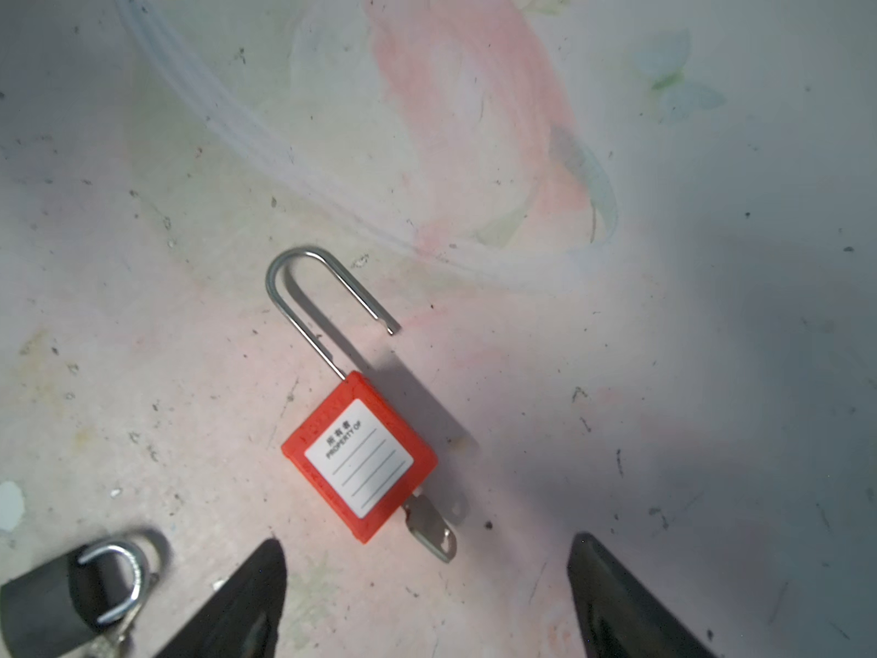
[request] Reading the image from its top edge downward, does the shackle located at [320, 302] come before the key located at [431, 532]?
[reply] yes
[request] Going from the top of the image toward the bottom, which do you get to later: the key located at [431, 532] or the shackle located at [320, 302]?
[reply] the key
[request] Would at least one of these be false in the camera view: 'the shackle located at [320, 302] is right of the gripper', 'the gripper is left of the shackle located at [320, 302]'?
[reply] yes
